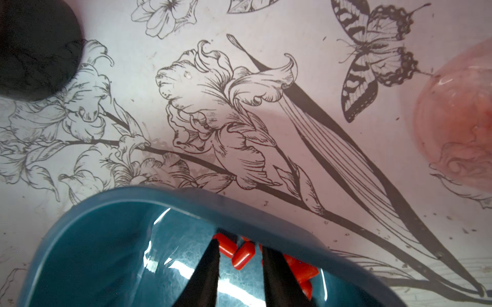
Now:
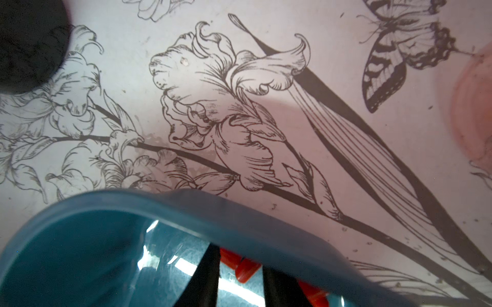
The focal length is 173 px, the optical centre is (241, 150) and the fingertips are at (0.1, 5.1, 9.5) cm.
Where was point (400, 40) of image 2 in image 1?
[372, 61]
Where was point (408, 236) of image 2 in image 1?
[379, 228]
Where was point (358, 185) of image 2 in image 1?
[337, 184]
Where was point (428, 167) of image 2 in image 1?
[396, 169]
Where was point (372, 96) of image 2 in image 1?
[349, 108]
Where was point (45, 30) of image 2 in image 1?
[60, 43]
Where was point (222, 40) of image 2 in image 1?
[221, 57]
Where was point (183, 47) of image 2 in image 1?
[186, 62]
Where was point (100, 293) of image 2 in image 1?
[112, 280]
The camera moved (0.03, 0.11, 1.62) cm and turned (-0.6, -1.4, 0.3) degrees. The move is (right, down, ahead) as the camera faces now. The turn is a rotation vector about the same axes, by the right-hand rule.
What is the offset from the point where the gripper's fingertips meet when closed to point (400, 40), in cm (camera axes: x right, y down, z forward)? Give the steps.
In image 1: (372, 61)
Lens distortion: small
Without the rotation = (372, 61) rotated by (0.6, 1.4, -0.3) degrees = (379, 56)
Shift in x = 379 - 400 = -21 px
Pixels from centre = 379 - 241 = 138 px
Depth = (focal length · move right - pixels from centre · move ahead) / shift = (173 · 0.03 - 138 · 1.62) / (-21) = (5.19 - 223.56) / (-21) = -218.37 / (-21) = 10.4 cm
Right of the camera ≈ 9.6 cm
Down from the camera ≈ -6.2 cm
Offset = (right, down, depth) - fingertips = (9.6, -6.2, 10.4) - (0.1, 5.1, 9.5) = (9.5, -11.3, 0.9) cm
Between the fingers? no
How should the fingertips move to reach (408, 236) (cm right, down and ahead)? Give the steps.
In image 1: (379, 228)
Lens distortion: small
Without the rotation = (379, 228) rotated by (0.6, 1.4, -0.3) degrees = (386, 227)
Shift in x = 386 - 408 = -22 px
Pixels from centre = 386 - 241 = 145 px
Depth = (focal length · move right - pixels from centre · move ahead) / shift = (173 · 0.03 - 145 · 1.62) / (-22) = (5.19 - 234.9) / (-22) = -229.71 / (-22) = 10.4 cm
Right of the camera ≈ 10.1 cm
Down from the camera ≈ 4.9 cm
Offset = (right, down, depth) - fingertips = (10.1, 4.9, 10.4) - (0.1, 5.1, 9.5) = (10.0, -0.2, 0.9) cm
Between the fingers? no
